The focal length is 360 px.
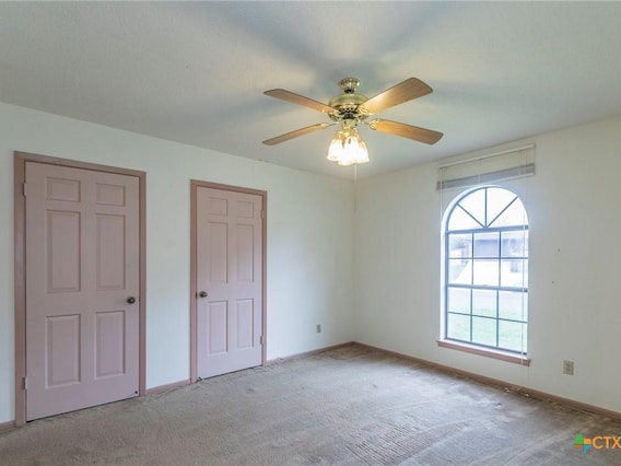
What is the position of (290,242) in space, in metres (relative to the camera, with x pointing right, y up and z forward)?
(-0.26, -0.12, 4.65)

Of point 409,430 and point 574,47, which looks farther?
point 409,430

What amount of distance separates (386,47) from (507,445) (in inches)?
107

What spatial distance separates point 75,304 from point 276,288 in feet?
6.88

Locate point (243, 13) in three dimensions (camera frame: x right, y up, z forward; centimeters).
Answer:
(-31, 103, 170)

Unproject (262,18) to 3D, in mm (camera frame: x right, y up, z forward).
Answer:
(-227, 1029, 1731)

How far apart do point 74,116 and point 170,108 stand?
0.88 meters

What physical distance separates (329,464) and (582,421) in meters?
2.08

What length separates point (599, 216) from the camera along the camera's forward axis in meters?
3.02

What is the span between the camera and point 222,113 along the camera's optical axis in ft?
9.48

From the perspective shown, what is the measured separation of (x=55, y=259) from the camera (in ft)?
9.77

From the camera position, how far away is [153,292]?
138 inches

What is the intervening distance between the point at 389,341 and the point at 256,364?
69.9 inches

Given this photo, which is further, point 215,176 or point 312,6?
point 215,176

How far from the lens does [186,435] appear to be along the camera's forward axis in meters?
2.65

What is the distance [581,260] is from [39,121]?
184 inches

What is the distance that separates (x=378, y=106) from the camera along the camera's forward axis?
2.11 meters

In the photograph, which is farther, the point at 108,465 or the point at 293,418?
the point at 293,418

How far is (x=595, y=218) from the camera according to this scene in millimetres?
3041

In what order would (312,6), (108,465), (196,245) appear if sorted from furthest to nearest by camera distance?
(196,245)
(108,465)
(312,6)

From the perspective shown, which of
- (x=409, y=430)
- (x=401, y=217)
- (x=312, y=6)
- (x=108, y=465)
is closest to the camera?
(x=312, y=6)

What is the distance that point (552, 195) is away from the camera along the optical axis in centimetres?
330

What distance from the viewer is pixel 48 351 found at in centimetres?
292
